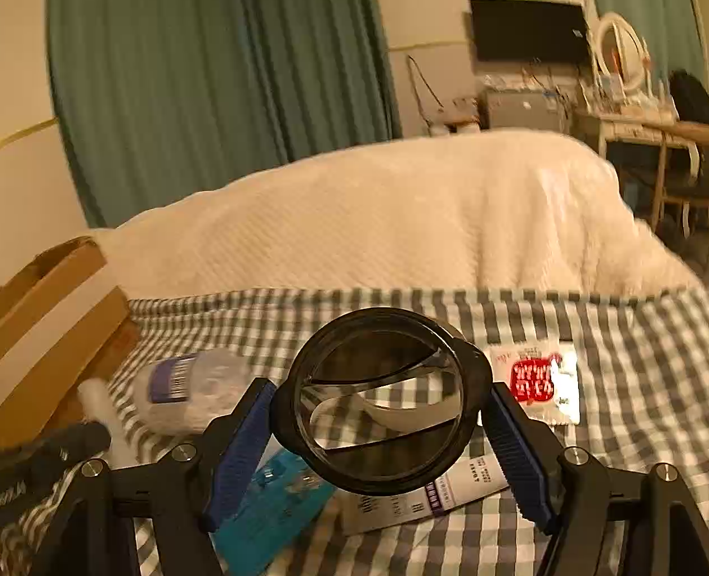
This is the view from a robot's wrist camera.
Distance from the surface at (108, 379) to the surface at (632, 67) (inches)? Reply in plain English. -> The surface at (632, 67) and the surface at (108, 379) are 101.2 inches apart.
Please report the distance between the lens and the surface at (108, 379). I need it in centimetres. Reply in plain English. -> The z-distance from the camera to the surface at (108, 379) is 31.6 centimetres.
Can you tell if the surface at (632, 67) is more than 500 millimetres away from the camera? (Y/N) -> Y
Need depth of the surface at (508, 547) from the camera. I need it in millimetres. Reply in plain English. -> Relative to the camera, the surface at (508, 547) sits at a depth of 119 millimetres.
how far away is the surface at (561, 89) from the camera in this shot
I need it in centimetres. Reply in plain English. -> In camera coordinates, the surface at (561, 89) has a depth of 153.7 centimetres.
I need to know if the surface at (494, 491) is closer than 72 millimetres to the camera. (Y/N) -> N
